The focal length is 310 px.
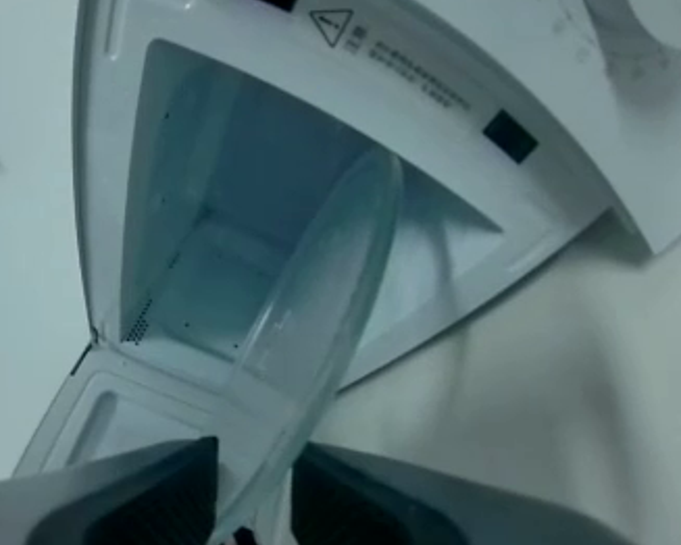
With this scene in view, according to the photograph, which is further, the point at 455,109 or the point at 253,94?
the point at 253,94

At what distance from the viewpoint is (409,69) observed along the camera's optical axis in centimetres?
9.3

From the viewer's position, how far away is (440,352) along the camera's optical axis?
22.5 centimetres

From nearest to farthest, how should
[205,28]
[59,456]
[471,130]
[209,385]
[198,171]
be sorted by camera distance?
[205,28], [471,130], [59,456], [209,385], [198,171]

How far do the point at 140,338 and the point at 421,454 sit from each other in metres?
0.271

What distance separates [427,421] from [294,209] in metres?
0.333

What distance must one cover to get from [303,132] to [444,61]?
31.2 centimetres

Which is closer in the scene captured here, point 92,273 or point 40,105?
point 92,273

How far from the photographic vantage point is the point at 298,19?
8.3 cm

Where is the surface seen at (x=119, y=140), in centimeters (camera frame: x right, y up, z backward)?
(-9.3, 6.1, -11.0)

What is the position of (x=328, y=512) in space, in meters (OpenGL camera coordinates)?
(0.000, -0.073, -0.082)

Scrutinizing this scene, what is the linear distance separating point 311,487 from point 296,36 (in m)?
0.145

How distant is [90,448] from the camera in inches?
7.52

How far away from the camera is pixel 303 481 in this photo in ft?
0.307

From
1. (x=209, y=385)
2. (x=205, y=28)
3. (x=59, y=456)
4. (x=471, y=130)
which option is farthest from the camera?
(x=209, y=385)

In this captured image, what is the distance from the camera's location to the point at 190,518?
3.01 inches

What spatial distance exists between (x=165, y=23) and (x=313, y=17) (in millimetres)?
50

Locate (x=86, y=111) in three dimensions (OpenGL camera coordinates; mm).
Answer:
(-104, 74, -98)

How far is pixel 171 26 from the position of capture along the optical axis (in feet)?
0.264

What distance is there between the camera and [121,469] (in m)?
0.060

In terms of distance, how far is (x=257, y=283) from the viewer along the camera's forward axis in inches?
16.62

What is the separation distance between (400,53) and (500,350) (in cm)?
16.3

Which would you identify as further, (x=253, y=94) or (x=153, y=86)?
(x=253, y=94)
